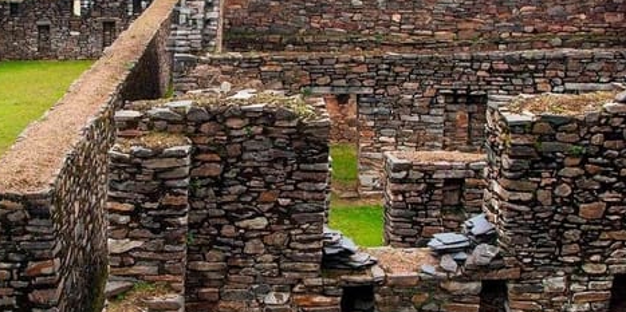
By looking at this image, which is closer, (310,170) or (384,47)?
(310,170)

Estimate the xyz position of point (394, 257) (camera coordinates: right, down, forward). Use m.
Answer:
(0.69, 0.86, 9.99)

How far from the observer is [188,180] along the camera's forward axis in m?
9.23

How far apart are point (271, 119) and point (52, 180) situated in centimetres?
256

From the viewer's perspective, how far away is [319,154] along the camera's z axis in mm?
9393

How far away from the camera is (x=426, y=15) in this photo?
22.6m

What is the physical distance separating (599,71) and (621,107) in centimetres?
897

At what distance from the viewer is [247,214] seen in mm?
9514

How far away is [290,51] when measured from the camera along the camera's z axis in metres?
21.7

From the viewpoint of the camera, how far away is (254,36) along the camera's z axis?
73.0 ft

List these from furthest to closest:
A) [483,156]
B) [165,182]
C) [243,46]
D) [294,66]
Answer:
[243,46], [294,66], [483,156], [165,182]

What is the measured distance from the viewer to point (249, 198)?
373 inches

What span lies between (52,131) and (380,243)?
4.41 meters

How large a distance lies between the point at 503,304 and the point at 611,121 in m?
1.81

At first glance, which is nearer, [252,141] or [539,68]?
[252,141]

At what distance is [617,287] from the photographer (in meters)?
10.1

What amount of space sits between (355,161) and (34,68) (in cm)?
1360

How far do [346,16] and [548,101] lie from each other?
43.3ft

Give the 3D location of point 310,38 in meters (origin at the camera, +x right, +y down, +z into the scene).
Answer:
(-0.05, -2.21, 22.38)

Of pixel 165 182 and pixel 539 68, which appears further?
pixel 539 68

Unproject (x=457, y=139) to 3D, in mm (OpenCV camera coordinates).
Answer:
(2226, -245, 18430)

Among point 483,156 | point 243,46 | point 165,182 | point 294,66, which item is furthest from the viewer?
point 243,46

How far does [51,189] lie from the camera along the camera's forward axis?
34.7 ft
